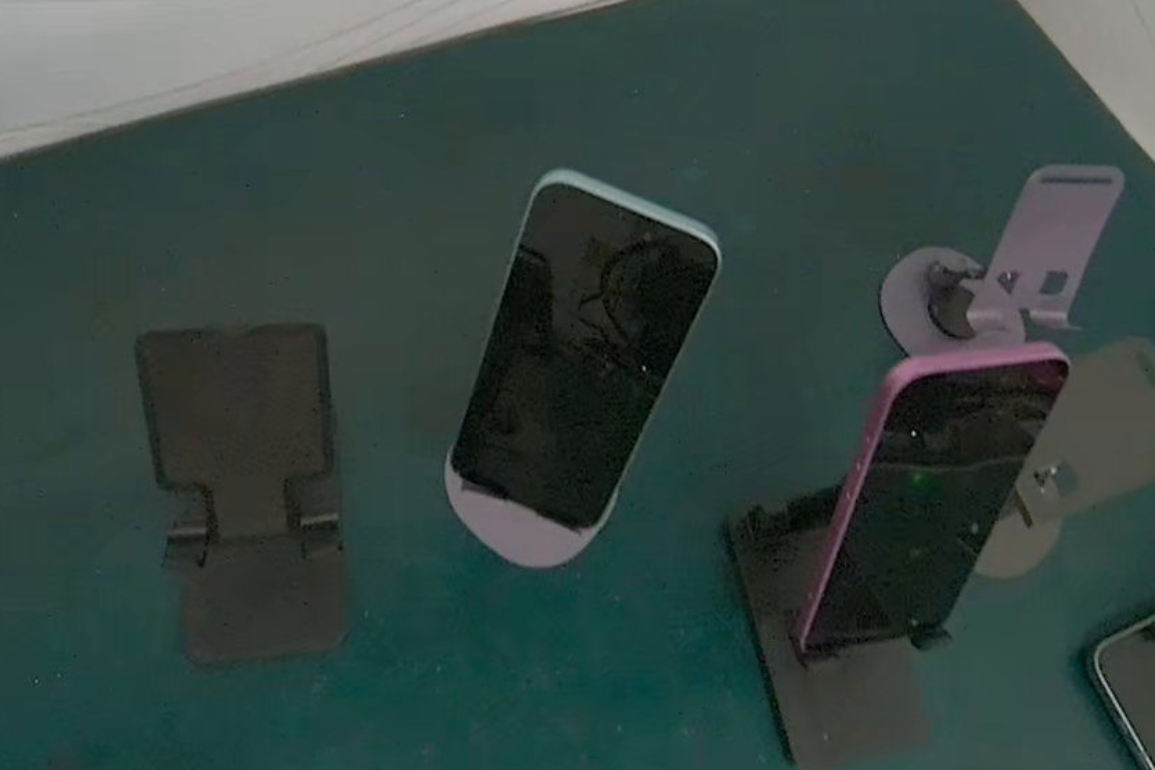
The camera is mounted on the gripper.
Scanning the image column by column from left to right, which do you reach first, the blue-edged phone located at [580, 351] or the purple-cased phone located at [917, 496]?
the blue-edged phone
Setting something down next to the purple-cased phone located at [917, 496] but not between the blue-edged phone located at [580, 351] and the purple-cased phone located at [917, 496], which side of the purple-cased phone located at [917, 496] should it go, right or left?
right
